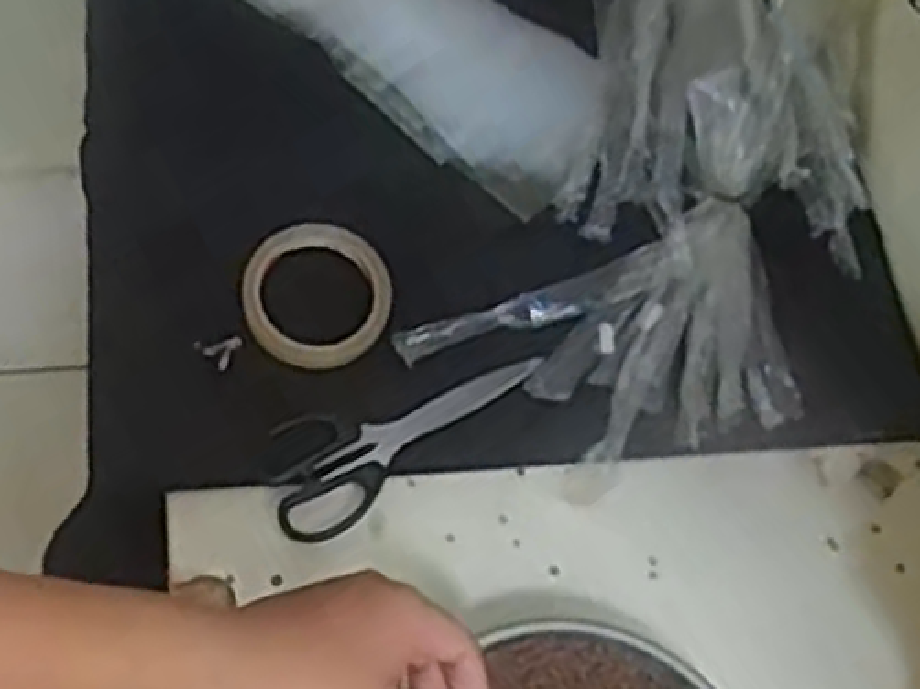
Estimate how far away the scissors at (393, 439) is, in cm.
76.6
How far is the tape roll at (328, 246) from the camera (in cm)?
79.8
